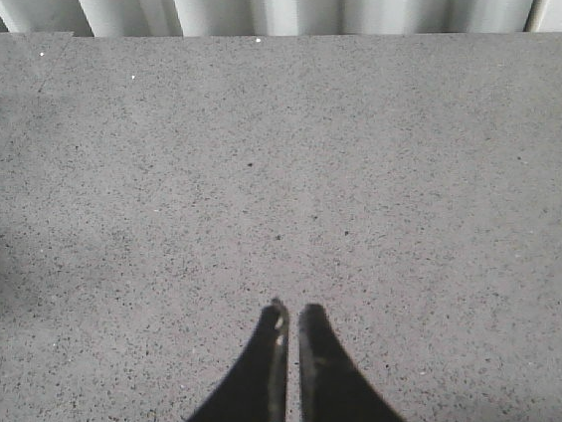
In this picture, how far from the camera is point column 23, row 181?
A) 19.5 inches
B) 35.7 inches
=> A) 19.5 inches
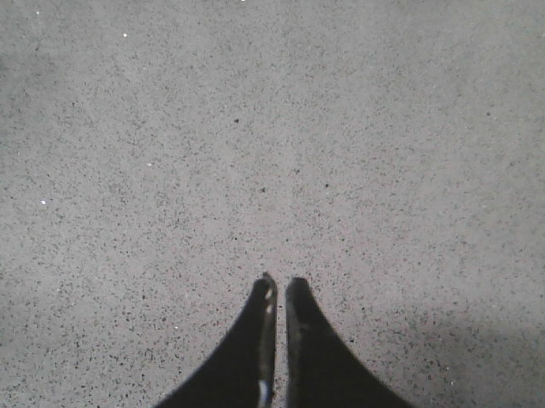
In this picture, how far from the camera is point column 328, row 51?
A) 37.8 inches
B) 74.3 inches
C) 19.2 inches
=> C) 19.2 inches
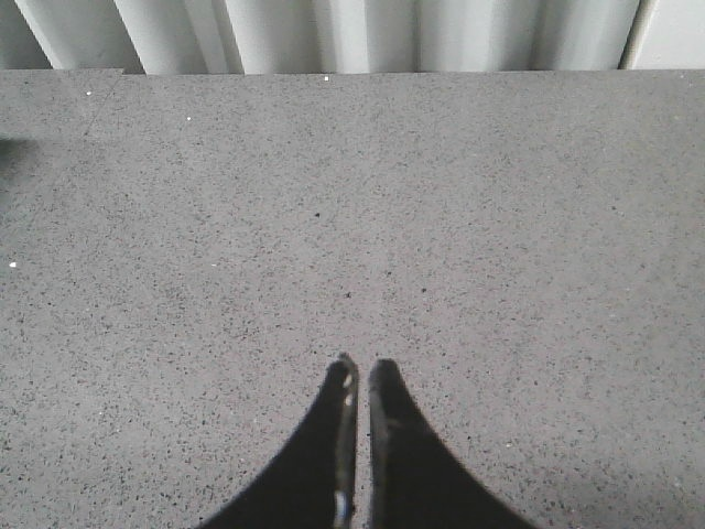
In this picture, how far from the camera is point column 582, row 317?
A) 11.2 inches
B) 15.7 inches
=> B) 15.7 inches
